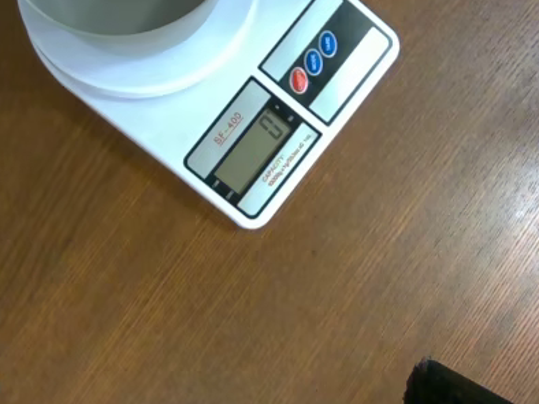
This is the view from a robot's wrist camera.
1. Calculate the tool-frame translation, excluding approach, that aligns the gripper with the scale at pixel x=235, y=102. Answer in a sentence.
The alignment correction needed for the scale at pixel x=235, y=102 in the gripper's frame is 1.7 centimeters to the right and 2.1 centimeters up.
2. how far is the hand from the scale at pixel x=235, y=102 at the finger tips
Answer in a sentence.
The separation between the fingertips and the scale at pixel x=235, y=102 measures 20.1 centimeters.
